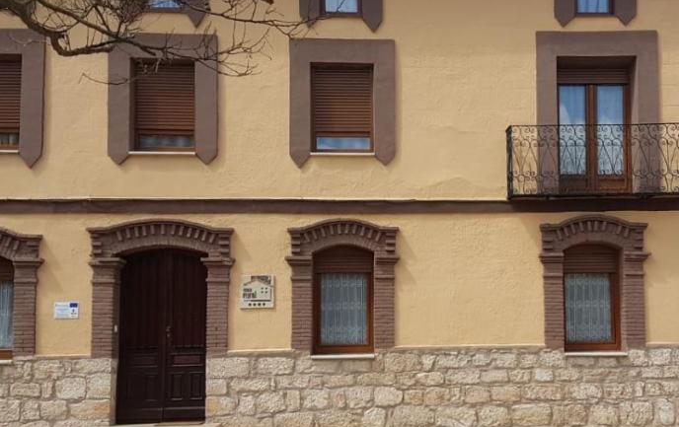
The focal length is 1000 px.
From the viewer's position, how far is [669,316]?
12.4 meters

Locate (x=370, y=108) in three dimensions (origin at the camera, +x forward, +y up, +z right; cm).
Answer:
(1293, 135, 40)

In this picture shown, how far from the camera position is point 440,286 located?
41.3ft

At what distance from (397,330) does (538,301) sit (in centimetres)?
180

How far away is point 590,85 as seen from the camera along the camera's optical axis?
12.9 m

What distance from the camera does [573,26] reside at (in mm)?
12691

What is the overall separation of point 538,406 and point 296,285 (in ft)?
10.9

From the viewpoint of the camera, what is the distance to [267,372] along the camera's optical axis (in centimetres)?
1256

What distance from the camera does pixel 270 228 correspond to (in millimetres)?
12682

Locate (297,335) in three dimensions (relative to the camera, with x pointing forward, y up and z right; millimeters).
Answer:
(12590, -1498, -505)

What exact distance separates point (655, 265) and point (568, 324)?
1.33m

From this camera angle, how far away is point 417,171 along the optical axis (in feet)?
41.6

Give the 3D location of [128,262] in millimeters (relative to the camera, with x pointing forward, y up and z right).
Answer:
(12946, -606, -2626)

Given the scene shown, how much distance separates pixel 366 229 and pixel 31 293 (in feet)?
13.5

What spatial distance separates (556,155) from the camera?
1261cm

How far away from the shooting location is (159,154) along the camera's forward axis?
41.7 feet

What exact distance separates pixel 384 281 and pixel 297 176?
1.71 m

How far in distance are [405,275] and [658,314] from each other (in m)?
3.22
